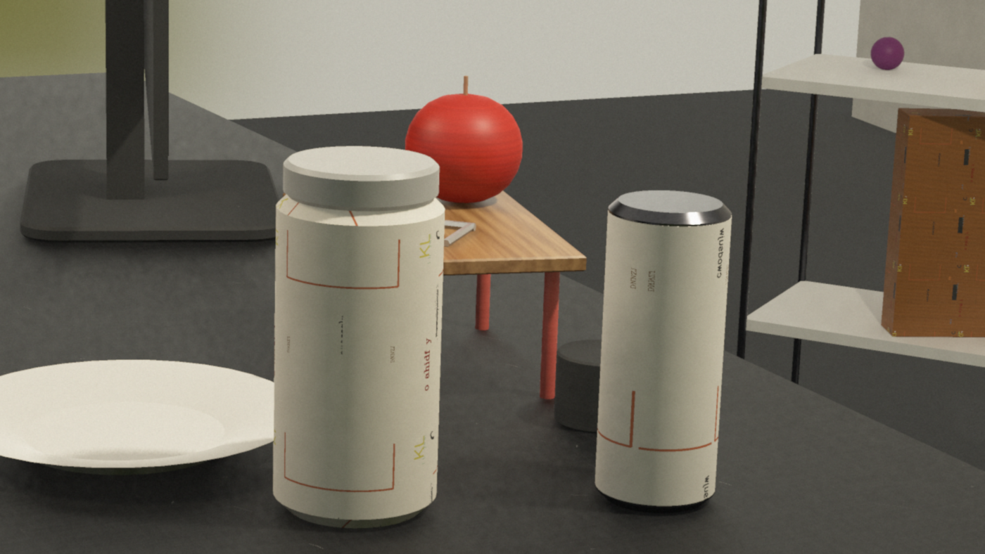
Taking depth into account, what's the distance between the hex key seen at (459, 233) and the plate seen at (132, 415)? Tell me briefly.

My estimate is 188 mm.

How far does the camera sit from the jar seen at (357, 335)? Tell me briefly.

928 mm, roughly.

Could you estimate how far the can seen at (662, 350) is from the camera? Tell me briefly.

The can seen at (662, 350) sits about 963 mm away.

